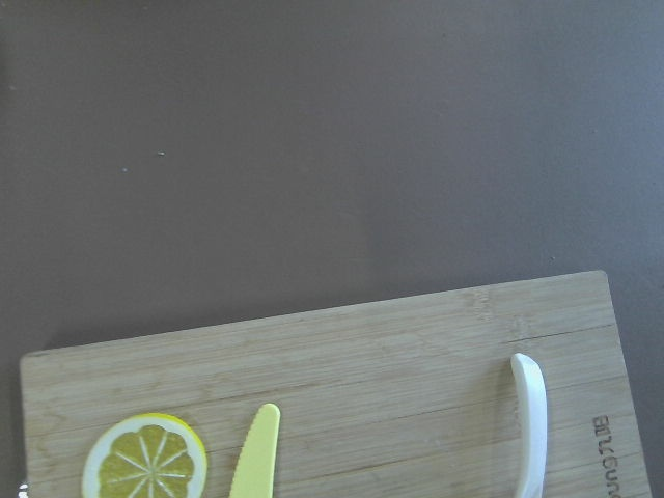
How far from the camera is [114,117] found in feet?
0.918

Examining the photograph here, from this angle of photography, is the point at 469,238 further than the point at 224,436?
Yes

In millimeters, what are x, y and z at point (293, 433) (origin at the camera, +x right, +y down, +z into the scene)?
(-21, 95, 253)

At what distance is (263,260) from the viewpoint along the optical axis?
280 millimetres

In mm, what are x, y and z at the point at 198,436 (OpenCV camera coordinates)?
(-68, 94, 245)

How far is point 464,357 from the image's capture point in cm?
27.3

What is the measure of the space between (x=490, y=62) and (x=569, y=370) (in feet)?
0.665

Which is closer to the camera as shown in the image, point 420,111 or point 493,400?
point 493,400

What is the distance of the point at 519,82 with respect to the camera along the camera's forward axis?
323mm

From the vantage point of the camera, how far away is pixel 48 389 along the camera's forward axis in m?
0.239

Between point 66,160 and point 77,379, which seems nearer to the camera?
point 77,379

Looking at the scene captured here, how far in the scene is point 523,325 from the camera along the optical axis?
0.923 feet

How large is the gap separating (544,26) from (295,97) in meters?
0.183

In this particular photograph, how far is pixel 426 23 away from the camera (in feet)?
1.048

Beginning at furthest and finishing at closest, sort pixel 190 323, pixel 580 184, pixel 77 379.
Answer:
pixel 580 184 > pixel 190 323 > pixel 77 379

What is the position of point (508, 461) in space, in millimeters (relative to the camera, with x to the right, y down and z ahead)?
(98, 117, 268)

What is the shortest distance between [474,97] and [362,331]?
0.172m

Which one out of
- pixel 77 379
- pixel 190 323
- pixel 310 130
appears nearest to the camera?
pixel 77 379

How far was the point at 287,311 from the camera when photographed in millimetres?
278

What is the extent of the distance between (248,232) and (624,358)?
0.812ft

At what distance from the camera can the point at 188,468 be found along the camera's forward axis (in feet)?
0.784

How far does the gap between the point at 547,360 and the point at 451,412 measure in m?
0.065

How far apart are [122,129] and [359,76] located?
147mm
